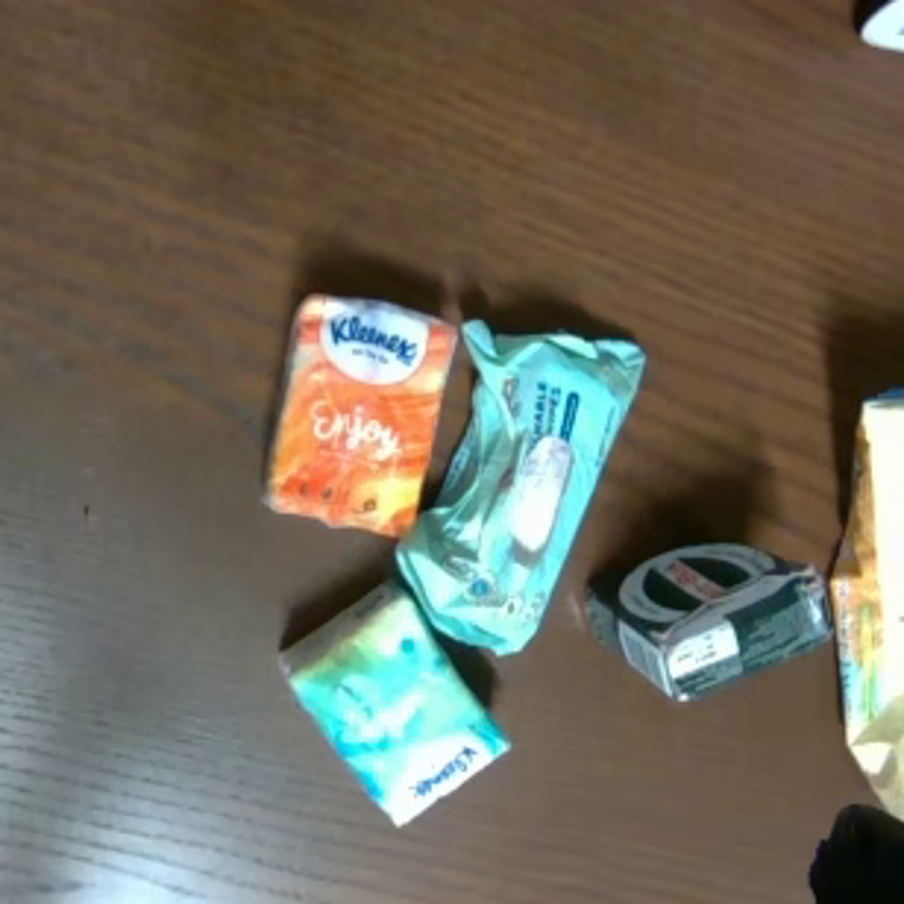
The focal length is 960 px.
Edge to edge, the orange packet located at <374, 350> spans 5.0cm.
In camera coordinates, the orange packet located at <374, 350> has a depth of 31.3cm.
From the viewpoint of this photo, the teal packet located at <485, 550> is 32.8cm away.
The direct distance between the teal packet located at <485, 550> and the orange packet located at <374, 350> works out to 7.8cm.
